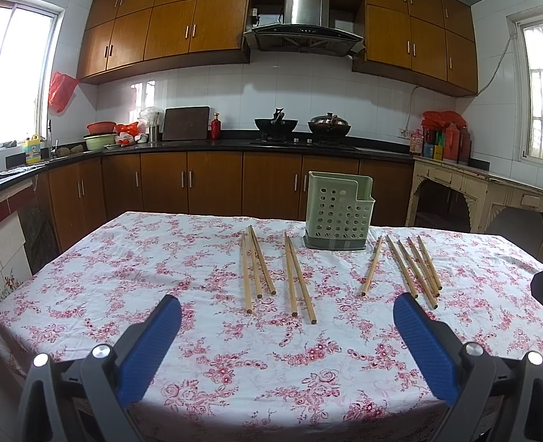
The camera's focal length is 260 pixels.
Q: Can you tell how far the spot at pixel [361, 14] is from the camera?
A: approximately 145 cm
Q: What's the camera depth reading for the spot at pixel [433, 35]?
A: approximately 134 cm
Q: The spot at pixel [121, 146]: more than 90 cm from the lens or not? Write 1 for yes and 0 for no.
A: 1
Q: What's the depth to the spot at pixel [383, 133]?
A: approximately 200 cm
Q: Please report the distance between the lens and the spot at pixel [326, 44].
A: approximately 157 cm
